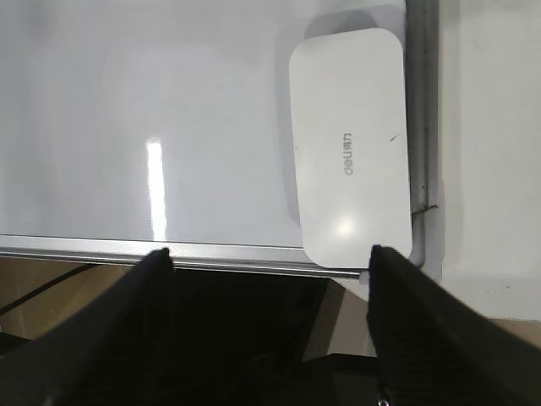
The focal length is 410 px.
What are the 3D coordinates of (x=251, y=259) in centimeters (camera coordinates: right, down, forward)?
(-1.5, 5.0, 29.0)

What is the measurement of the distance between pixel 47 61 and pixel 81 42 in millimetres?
35

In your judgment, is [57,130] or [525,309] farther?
[57,130]

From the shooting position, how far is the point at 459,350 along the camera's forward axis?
71 mm

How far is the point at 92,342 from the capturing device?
74 mm

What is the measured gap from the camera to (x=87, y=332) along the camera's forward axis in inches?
3.04

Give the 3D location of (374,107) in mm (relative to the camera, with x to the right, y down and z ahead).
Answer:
(55, -43, 227)

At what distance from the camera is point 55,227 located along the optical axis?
34.6cm

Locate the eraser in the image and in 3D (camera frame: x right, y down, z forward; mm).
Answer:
(351, 144), at (44, -24, 232)

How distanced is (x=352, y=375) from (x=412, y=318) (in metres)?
0.234

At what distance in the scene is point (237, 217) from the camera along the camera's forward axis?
0.973 ft

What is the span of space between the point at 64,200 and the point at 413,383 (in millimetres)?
322

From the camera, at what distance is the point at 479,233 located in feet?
0.854

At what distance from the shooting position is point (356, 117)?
9.06 inches

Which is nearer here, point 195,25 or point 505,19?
point 505,19

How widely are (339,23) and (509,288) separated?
19.6 cm

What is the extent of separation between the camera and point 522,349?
0.071m

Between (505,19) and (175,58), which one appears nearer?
(505,19)
